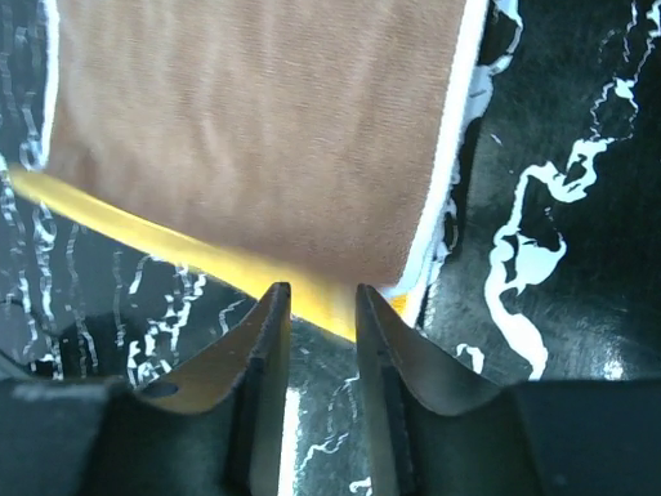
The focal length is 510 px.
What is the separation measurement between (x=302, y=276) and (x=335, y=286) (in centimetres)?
1.8

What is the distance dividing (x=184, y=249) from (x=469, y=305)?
14.9 centimetres

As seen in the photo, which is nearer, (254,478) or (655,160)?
(254,478)

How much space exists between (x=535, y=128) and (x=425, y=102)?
0.04 meters

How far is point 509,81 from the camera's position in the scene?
0.16 metres

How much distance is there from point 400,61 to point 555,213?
3.00 inches

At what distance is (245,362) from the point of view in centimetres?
8.8

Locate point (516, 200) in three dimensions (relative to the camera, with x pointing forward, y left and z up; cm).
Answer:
(17.0, -6.3, 1.6)

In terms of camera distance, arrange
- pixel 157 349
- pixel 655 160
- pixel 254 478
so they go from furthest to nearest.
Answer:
pixel 157 349
pixel 655 160
pixel 254 478

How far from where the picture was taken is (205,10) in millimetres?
229

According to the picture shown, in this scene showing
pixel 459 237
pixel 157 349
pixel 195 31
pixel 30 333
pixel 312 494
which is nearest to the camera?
pixel 459 237

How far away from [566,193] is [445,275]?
52mm

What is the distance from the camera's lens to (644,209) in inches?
5.88

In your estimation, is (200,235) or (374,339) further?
(200,235)

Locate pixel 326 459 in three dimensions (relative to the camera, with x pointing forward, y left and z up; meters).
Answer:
(0.247, 0.002, -0.102)

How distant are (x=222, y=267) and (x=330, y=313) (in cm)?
6.6

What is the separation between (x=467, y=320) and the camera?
19.0 cm

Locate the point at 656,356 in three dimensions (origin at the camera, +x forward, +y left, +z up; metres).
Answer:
(0.156, -0.101, -0.033)

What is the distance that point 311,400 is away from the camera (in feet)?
0.80

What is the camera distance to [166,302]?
29.4cm

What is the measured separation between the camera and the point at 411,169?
188 mm

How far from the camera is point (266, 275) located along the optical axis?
236mm

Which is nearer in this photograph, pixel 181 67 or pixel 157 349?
pixel 181 67
